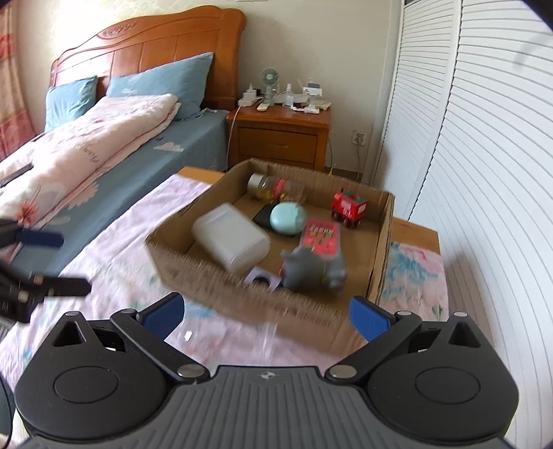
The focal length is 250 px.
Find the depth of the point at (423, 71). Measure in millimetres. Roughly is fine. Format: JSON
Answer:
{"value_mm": 676}
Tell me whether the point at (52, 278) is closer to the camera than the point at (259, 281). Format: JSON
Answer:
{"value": true}
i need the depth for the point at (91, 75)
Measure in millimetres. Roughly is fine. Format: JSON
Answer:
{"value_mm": 1245}
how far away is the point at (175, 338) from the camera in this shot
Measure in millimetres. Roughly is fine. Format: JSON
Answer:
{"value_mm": 266}
